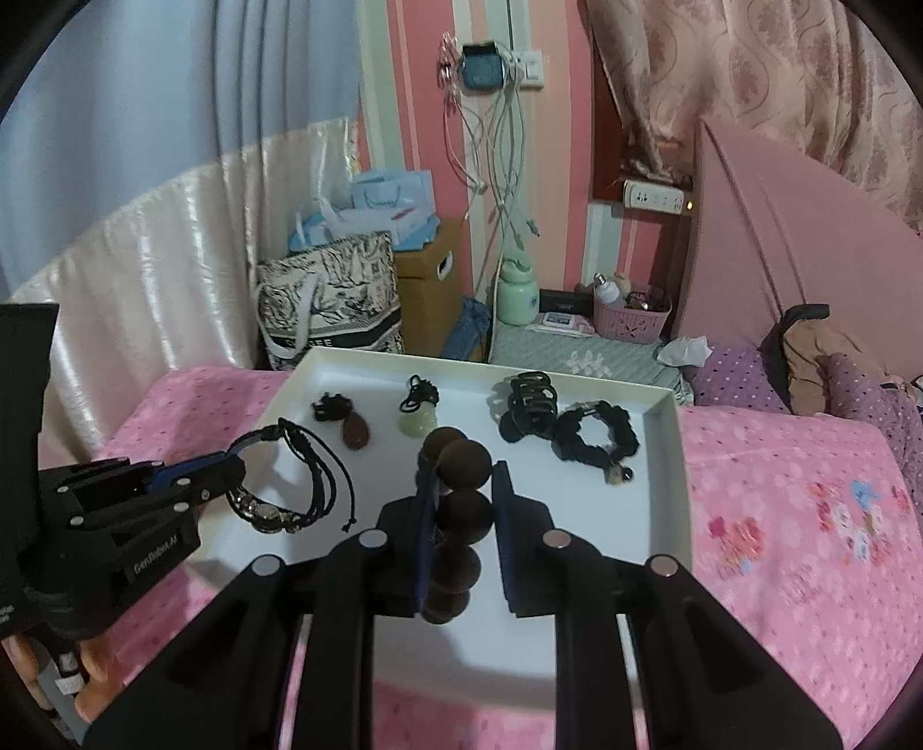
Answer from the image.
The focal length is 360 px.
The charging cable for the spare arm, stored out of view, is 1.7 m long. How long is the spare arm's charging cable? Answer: 1.7 m
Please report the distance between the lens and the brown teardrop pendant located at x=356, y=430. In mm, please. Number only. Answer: 280
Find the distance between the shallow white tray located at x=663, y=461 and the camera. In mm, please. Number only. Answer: 233
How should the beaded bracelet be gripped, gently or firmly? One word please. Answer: Gently
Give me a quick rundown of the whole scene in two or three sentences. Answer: A white tray of bracelets, pendants and hair accessories sits on pink floral bedding, with black grippers reaching over it. Behind it are a striped wall with hanging cables, a patterned bag, a cardboard box and a pink basket. Curtains hang on both sides.
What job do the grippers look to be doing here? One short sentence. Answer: They are picking up or sorting small accessories in a white tray.
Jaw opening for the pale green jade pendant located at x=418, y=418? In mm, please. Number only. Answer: 30
